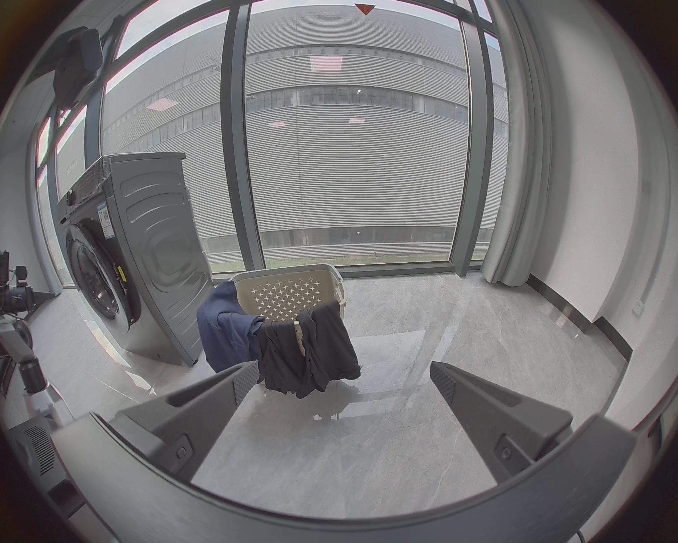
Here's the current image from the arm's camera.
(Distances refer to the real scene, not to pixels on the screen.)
The straight-line distance between point column 293, row 169 and point column 222, row 276 is 0.887 metres.
The estimated distance from point column 451, row 175 to point column 353, row 231 is 0.786 metres.
The distance between the lens and point column 353, row 231 is 1.190 metres.
Point column 222, row 276 has a depth from the camera of 1.206 metres.
